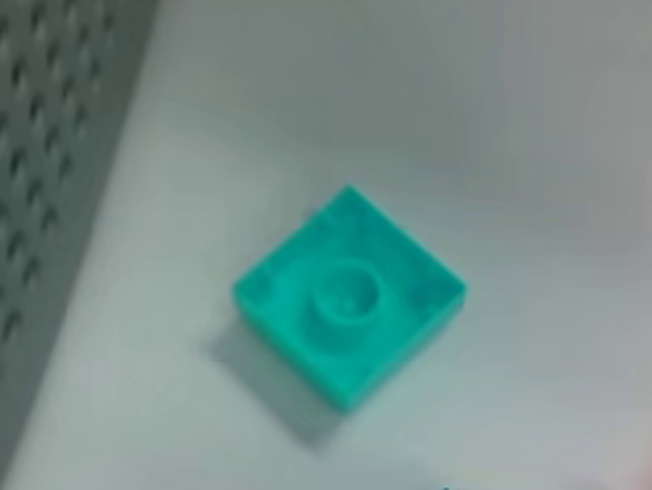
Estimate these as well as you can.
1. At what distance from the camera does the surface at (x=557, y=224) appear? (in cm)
Maybe 25.6 cm.
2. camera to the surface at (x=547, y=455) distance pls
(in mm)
That's 236 mm.
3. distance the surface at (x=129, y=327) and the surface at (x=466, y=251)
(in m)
It comes to 0.068 m.
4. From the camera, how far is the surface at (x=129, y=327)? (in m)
Close to 0.248 m.
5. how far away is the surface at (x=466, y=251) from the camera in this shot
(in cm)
The depth is 25.4 cm.
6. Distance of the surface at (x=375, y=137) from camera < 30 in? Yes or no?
Yes
